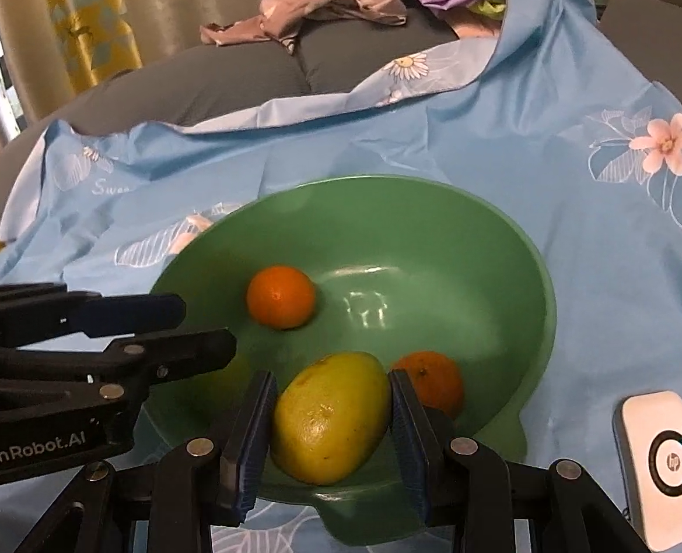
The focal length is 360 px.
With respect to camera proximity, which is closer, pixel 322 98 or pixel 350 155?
pixel 350 155

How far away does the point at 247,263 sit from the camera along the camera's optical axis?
0.796 feet

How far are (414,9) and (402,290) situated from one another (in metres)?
0.551

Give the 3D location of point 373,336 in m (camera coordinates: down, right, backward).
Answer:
(0.039, 0.021, -0.231)

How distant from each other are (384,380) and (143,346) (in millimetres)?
80

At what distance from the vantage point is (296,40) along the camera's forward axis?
0.522 m

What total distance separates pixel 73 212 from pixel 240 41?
416mm

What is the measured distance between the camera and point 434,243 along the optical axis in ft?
0.773

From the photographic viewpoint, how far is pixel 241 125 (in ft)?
1.714

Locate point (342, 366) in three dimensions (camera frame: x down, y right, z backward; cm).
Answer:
(2.7, 0.1, -10.4)

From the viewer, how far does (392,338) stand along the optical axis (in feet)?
0.744

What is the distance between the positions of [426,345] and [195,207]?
1.100ft

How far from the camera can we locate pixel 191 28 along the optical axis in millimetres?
774

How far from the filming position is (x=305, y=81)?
543 mm

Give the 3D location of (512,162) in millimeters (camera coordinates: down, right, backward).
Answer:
(-145, 218, -403)

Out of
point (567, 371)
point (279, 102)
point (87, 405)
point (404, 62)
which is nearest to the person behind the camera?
point (87, 405)

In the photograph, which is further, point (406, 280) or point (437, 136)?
point (437, 136)

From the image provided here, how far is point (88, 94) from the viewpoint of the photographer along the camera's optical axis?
0.521m

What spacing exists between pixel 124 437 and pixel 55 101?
47.72 inches

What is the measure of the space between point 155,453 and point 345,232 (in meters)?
0.196

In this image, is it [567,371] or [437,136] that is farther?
[437,136]

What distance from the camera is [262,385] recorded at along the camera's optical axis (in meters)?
0.106

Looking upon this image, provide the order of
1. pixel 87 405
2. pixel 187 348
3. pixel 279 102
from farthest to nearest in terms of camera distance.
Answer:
pixel 279 102, pixel 187 348, pixel 87 405
